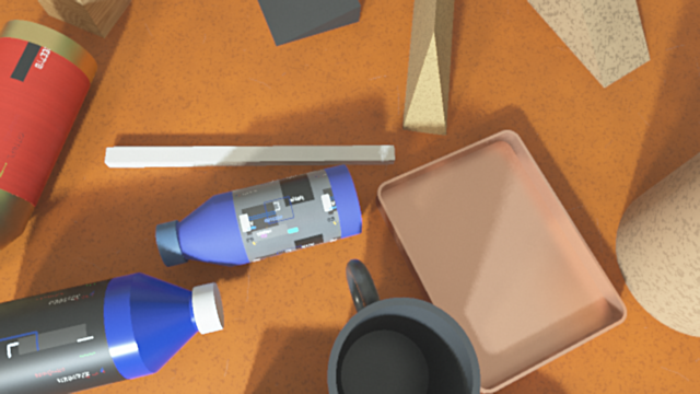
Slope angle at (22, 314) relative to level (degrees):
30 deg
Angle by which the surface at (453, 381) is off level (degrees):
87 deg
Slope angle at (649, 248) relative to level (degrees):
86 deg
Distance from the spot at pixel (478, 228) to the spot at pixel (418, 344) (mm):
100 mm
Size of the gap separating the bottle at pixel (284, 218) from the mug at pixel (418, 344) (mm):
27 mm
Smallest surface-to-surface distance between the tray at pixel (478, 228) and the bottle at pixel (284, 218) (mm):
20 mm
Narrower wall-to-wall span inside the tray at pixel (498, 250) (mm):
119 mm
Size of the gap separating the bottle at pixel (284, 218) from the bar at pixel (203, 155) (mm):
16 mm
